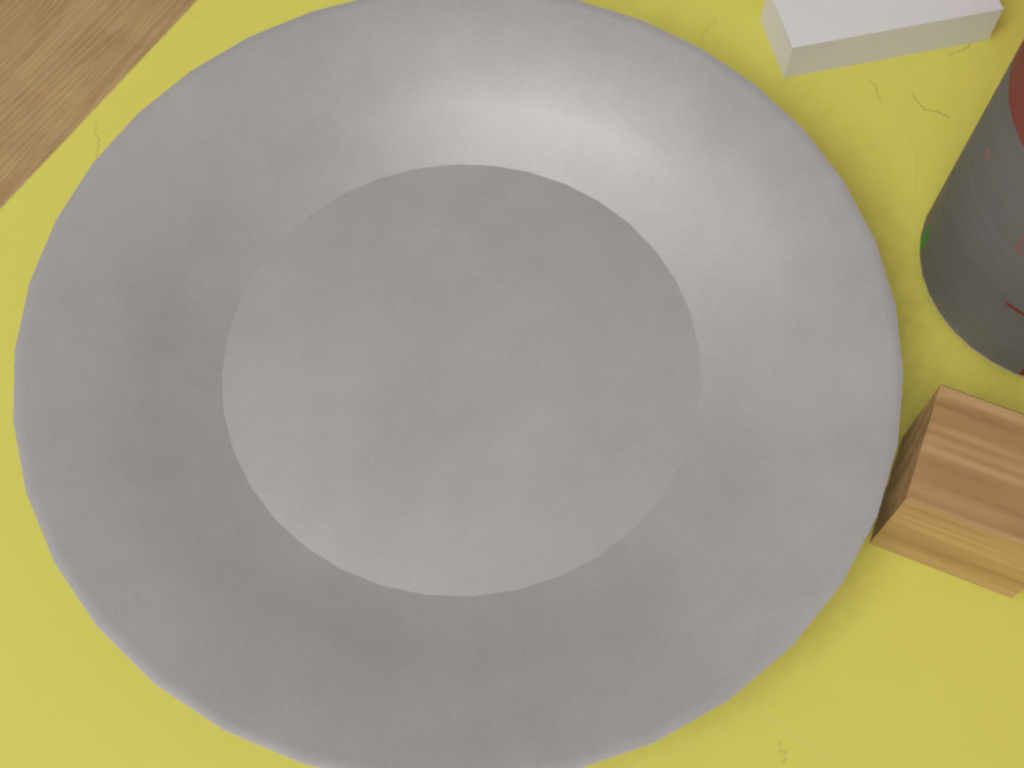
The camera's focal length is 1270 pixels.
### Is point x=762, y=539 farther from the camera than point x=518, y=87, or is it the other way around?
point x=518, y=87

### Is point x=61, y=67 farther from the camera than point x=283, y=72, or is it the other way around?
point x=61, y=67

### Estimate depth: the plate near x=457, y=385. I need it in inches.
13.4

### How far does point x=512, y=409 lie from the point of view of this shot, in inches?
13.3

